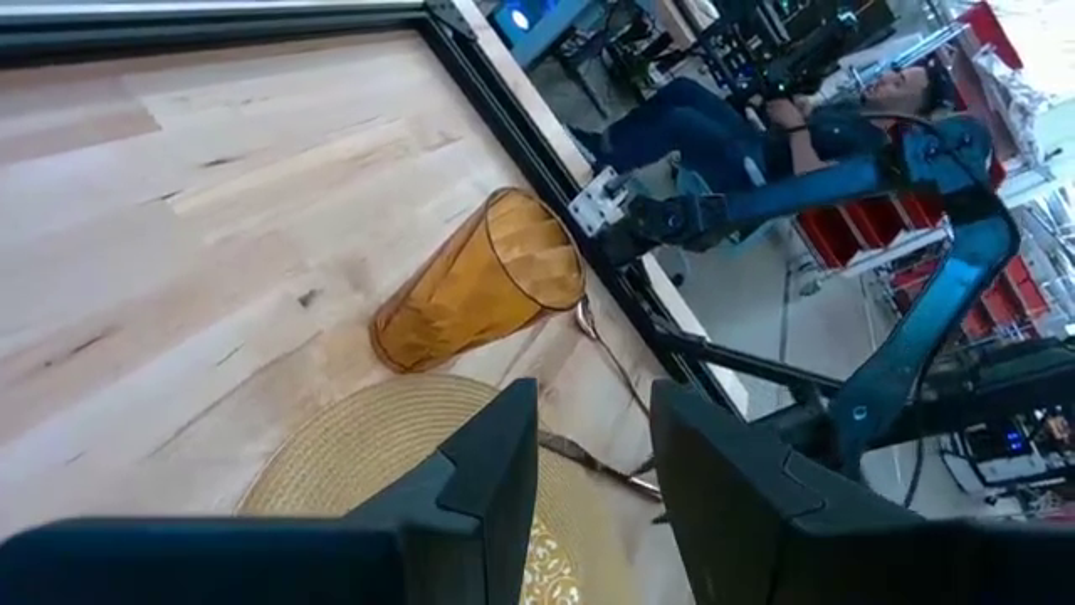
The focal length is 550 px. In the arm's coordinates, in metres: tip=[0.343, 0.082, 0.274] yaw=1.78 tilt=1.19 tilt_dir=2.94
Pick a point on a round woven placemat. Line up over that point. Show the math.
Round woven placemat: at (375, 434)
Where the gripper would land: (162, 598)
Offset right in the image ~ 0.093 m
Offset up in the image ~ 0.119 m
Image right, in the arm's axes = (cos(yaw), sin(yaw)) = (cos(1.78), sin(1.78)) = (-0.208, 0.978)
Image up, in the arm's axes = (-sin(yaw), cos(yaw)) = (-0.978, -0.208)
Move = offset right * image right + offset up * image up = 0.093 * (-0.208, 0.978) + 0.119 * (-0.978, -0.208) = (-0.136, 0.066) m
New position = tip + move = (0.343, 0.082) + (-0.136, 0.066) = (0.207, 0.148) m
Distance to move = sqrt((-0.136)**2 + 0.066**2) = 0.151 m
Lined up before moving (within 0.02 m)? 0.151 >= 0.02, so no
